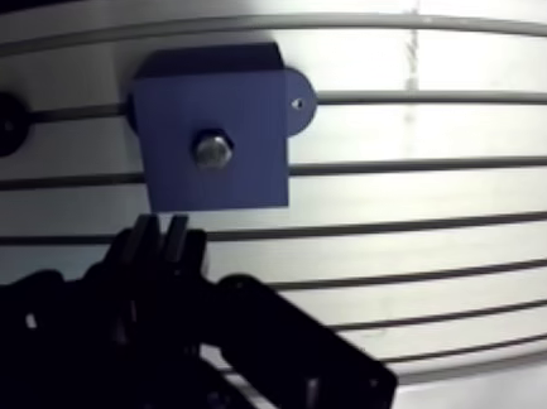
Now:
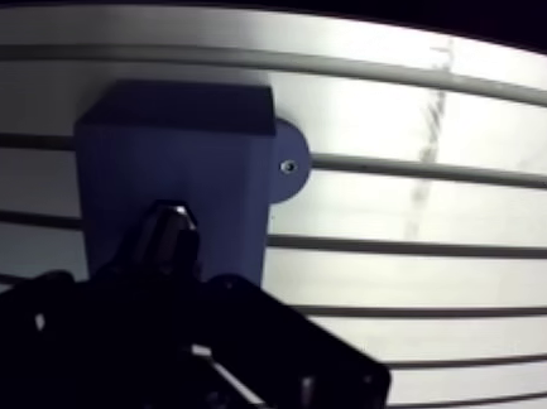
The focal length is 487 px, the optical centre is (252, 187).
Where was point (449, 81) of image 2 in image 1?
[420, 21]
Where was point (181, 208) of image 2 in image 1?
[219, 139]
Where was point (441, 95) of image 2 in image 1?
[414, 33]
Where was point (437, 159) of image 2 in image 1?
[419, 87]
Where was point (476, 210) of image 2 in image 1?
[461, 127]
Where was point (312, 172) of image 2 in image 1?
[318, 107]
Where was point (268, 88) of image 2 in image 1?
[274, 44]
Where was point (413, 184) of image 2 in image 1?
[403, 110]
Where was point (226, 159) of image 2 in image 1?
[249, 91]
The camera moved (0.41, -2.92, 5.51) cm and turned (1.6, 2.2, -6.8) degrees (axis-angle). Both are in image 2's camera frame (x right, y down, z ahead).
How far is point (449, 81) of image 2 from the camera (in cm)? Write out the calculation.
In image 1: (420, 21)
Lens distortion: too large to triangulate
Depth ≈ 23.0 cm
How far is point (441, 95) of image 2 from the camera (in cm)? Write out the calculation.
In image 1: (414, 33)
Lens distortion: too large to triangulate
Depth ≈ 23.0 cm
